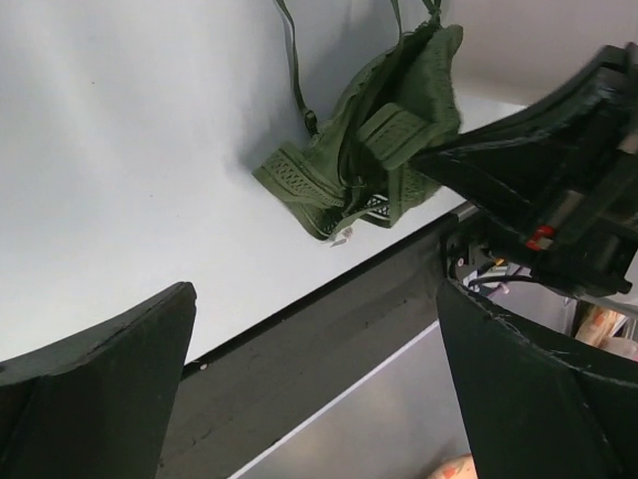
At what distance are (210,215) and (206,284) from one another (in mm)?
51

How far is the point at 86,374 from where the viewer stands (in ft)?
0.27

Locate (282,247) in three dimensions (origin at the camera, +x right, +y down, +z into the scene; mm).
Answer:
(-29, 5, 340)

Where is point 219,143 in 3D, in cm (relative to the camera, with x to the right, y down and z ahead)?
(-6.5, -6.3, 28.2)

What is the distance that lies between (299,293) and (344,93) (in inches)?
6.51

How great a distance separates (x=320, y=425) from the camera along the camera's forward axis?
43.0cm

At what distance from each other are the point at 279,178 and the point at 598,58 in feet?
0.62

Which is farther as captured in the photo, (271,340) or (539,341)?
(271,340)

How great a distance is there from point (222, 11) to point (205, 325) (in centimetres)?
21.1

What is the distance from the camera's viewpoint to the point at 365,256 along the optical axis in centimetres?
40.4

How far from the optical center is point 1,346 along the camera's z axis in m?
0.24

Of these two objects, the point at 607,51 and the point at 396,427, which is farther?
the point at 396,427

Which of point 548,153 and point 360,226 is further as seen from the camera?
point 360,226

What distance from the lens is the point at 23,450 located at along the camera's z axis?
65 mm

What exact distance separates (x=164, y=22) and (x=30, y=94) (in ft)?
0.27

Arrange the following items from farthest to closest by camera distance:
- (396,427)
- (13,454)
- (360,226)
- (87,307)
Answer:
(396,427) > (360,226) > (87,307) > (13,454)

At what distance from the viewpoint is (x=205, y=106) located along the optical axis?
0.27 m

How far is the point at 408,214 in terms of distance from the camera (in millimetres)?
426

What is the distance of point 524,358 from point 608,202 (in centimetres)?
17.0

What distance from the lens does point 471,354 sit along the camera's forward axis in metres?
0.12

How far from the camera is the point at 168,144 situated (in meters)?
0.26

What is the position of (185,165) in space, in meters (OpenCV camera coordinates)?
(-0.085, -0.047, 0.272)

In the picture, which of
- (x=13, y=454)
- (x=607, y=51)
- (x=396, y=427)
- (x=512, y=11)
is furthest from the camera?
(x=396, y=427)
